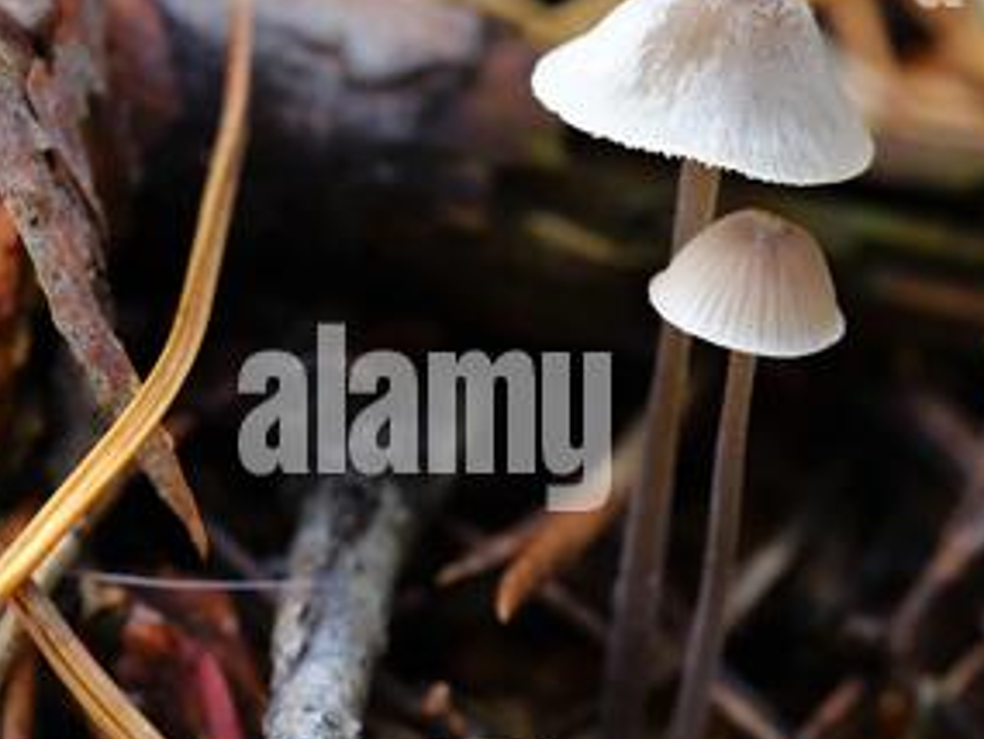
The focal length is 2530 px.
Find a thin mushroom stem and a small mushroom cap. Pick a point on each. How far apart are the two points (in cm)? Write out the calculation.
Thin mushroom stem: pixel (650, 512), depth ≈ 13.1 cm
Small mushroom cap: pixel (712, 77), depth ≈ 11.6 cm
Difference across the image ≈ 2.0 cm
Depth difference = 13.1 − 11.6 = 1.5 cm
Distance = √(difference across the image² + depth difference²) = √(2.0² + 1.5²) = 2.5 cm
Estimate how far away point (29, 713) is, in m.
0.123
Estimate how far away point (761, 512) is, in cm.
15.8
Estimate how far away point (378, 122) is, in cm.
14.8
